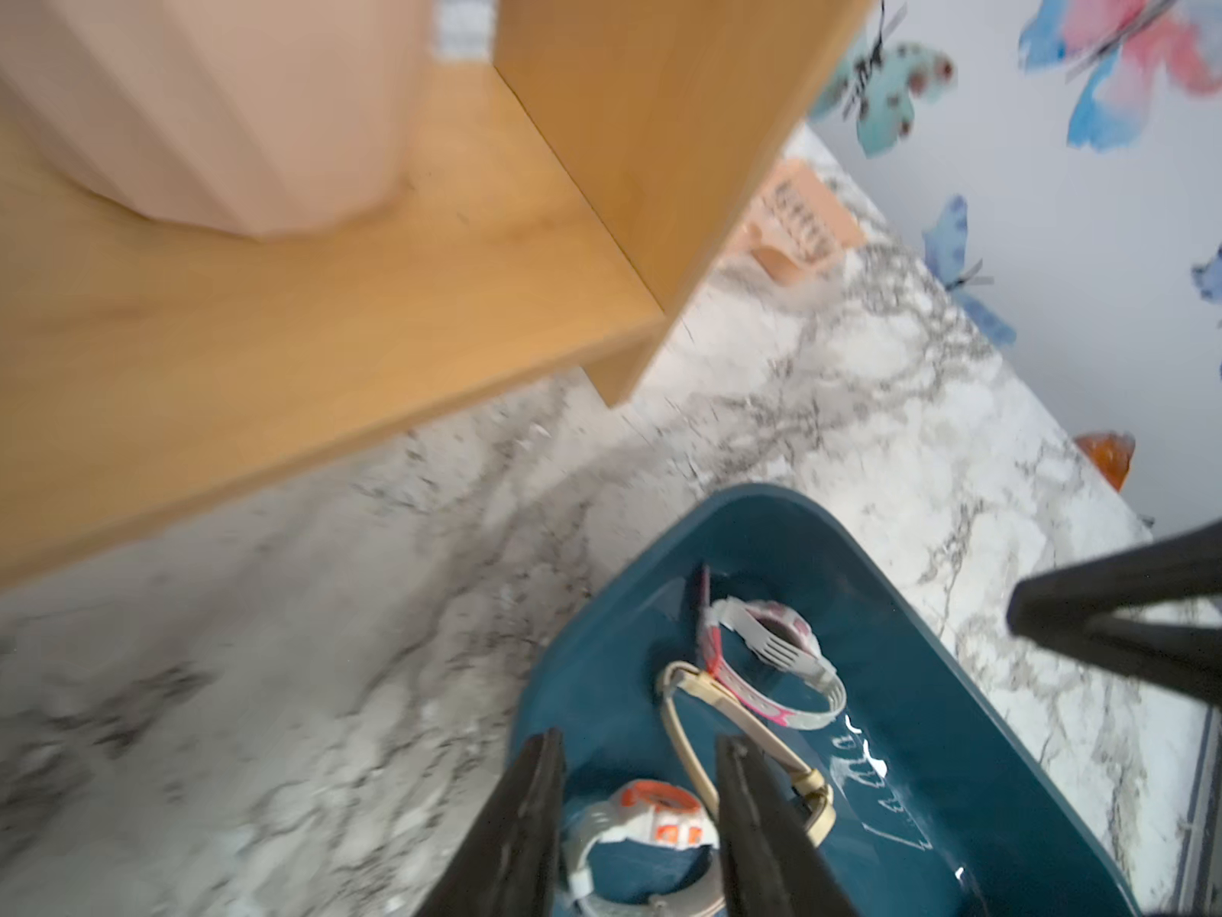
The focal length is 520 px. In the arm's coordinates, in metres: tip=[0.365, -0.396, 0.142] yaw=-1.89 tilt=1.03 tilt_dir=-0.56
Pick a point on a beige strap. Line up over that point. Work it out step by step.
Beige strap: pixel (681, 676)
Going straight down, the gripper lands at: (516, 768)
Gap right in the picture ≈ 0.062 m
Gap up in the picture ≈ 0.031 m
Picture right, in the arm's axes = (cos(yaw), sin(yaw)) = (cos(-1.89), sin(-1.89)) = (-0.314, -0.949)
Picture up, in the arm's axes = (-sin(yaw), cos(yaw)) = (0.949, -0.314)
Move = gap right × picture right + gap up × picture up = 0.062 × (-0.314, -0.949) + 0.031 × (0.949, -0.314) = (0.010, -0.069) m
Target = tip + move = (0.365, -0.396) + (0.010, -0.069) = (0.375, -0.465) m
Length of the move = √(0.010² + (-0.069)²) = 0.070 m
Lined up to begin with (within 0.02 m)? 0.070 ≥ 0.02, so no
